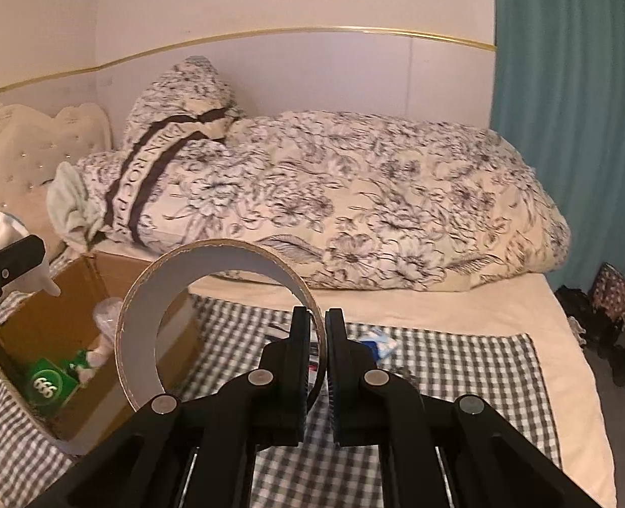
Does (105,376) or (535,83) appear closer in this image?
(105,376)

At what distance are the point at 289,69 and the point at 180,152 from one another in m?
0.715

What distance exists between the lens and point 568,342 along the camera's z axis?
40.6cm

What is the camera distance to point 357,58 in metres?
1.000

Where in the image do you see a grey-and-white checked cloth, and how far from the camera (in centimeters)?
[480, 370], 40.2 centimeters

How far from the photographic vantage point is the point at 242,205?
0.586 metres

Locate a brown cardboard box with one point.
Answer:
(65,301)

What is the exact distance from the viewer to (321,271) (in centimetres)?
56.1

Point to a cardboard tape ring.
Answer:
(216,326)

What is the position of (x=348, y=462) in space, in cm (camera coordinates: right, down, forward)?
(4.1, 25.0, 31.0)

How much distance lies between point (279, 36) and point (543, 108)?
111.6 cm

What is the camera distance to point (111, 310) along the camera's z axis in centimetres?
40.4

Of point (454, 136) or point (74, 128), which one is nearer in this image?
point (454, 136)

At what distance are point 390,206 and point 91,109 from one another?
1750 millimetres

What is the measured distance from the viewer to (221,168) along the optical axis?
2.049ft

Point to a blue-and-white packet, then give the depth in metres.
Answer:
(380, 341), 0.447 metres

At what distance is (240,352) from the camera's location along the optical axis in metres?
0.462

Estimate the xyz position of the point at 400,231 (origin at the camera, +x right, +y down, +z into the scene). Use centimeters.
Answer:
(16.4, -4.1, 56.0)

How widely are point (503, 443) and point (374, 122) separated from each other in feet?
2.648

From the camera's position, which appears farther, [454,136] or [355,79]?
[355,79]

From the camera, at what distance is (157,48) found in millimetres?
1160
